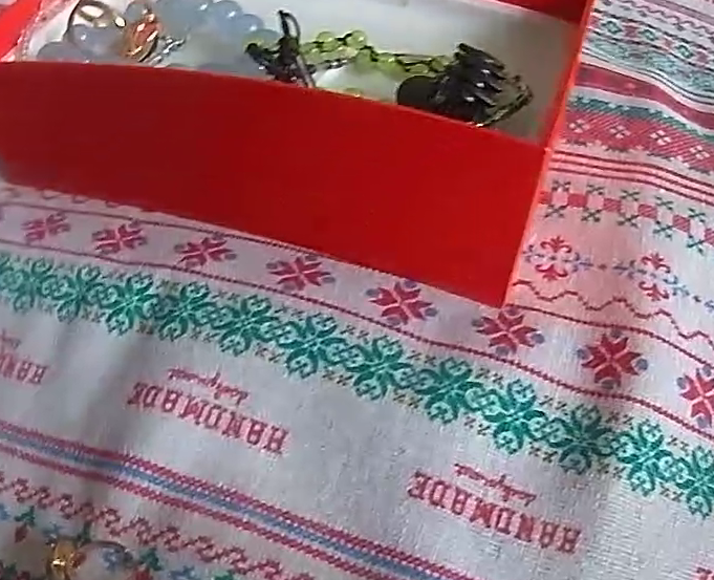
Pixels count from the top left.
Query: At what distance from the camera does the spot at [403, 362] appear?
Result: 157 mm
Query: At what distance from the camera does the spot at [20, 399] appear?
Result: 154 mm
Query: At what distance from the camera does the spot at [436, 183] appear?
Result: 146 mm
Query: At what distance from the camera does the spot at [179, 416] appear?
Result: 147 mm
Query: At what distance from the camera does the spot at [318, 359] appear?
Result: 156 mm
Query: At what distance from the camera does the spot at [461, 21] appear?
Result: 191 mm
